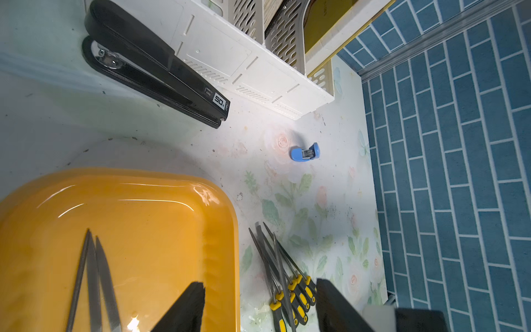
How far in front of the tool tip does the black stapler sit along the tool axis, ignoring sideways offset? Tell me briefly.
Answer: Around 14.5 centimetres to go.
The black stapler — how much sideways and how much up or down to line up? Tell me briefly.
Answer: Slide 10.1 centimetres left and 9.7 centimetres up.
